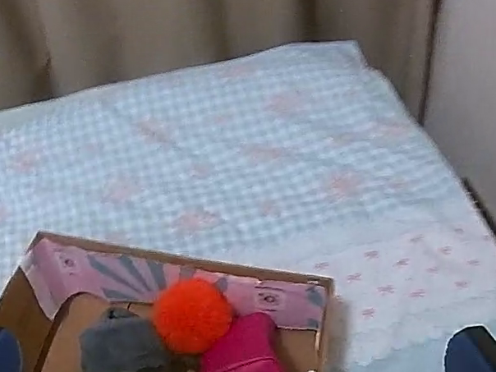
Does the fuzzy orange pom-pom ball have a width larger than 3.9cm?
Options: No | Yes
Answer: Yes
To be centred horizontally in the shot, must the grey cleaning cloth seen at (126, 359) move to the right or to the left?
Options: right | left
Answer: right
